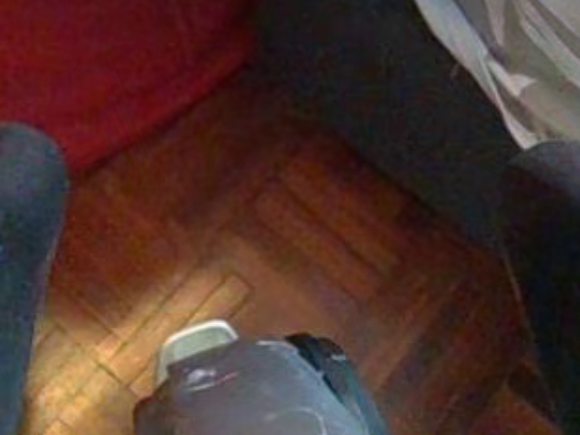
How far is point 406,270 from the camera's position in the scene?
2.129 feet

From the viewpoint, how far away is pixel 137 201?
0.634 m

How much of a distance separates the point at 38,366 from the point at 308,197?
0.848ft

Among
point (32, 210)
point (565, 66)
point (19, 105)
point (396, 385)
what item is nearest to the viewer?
point (32, 210)

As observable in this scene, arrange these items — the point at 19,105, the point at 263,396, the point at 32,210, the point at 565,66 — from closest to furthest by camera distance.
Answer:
the point at 32,210 < the point at 263,396 < the point at 565,66 < the point at 19,105

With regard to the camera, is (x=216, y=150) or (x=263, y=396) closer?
(x=263, y=396)

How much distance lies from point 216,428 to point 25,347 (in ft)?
0.474

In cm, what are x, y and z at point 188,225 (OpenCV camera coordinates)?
(-8.7, 0.7, 63.4)

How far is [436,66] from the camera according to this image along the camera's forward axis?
1.540ft

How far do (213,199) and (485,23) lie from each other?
0.990ft

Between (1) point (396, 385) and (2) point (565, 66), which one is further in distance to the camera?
(1) point (396, 385)

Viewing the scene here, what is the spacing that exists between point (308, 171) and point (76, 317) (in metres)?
0.230

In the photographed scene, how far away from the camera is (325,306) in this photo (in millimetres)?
631

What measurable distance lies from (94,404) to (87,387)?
0.046ft

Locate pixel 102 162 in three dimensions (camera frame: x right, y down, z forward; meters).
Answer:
(-0.162, -0.047, 0.636)

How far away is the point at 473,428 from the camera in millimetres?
619

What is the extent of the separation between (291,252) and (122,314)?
0.147 meters

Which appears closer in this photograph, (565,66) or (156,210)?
(565,66)

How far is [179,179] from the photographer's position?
644 mm

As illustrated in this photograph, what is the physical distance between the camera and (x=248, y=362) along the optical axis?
10.20 inches

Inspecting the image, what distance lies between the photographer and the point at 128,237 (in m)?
0.624

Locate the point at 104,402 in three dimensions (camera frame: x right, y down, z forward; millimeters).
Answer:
(-144, 141, 586)

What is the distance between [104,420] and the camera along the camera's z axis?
58.2 centimetres
